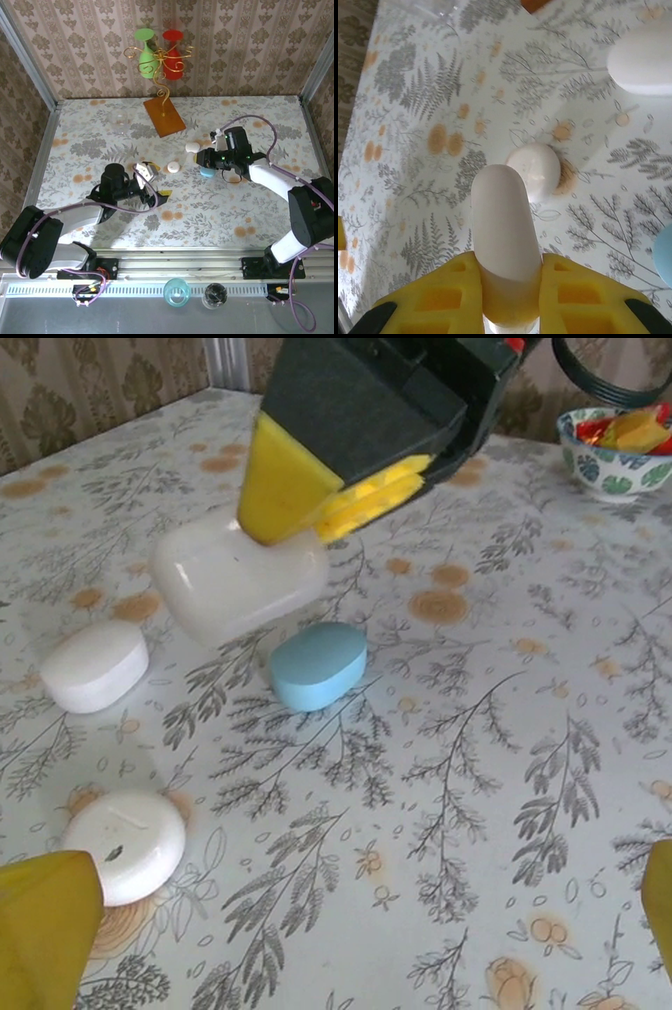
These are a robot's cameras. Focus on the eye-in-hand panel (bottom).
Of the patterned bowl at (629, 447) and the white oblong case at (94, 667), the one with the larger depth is the patterned bowl.
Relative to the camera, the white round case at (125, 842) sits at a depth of 21.9 cm.
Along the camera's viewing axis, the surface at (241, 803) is 25.7 cm out.
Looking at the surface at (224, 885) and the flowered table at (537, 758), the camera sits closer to the surface at (224, 885).
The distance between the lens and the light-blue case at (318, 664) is 29.2 cm.
